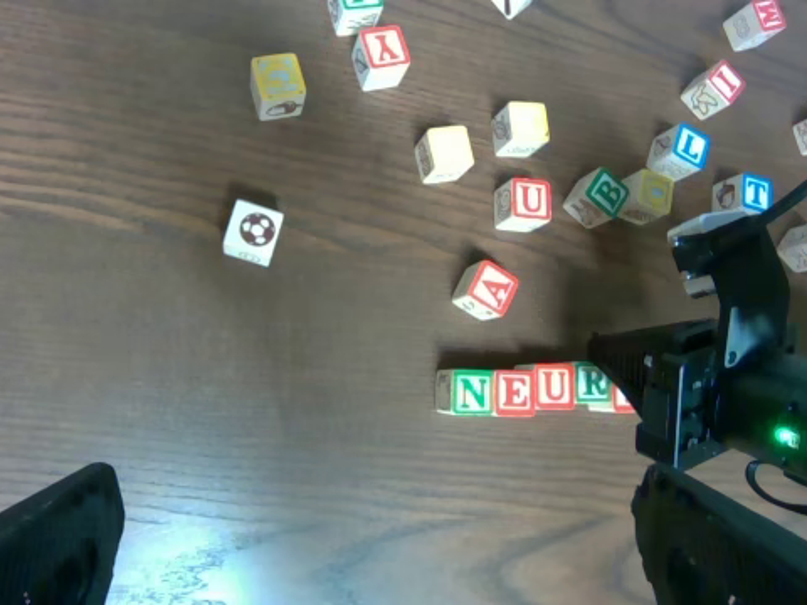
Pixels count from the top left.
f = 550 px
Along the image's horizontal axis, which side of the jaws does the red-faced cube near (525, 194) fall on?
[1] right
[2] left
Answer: 1
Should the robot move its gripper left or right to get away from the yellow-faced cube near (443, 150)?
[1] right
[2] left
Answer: 2
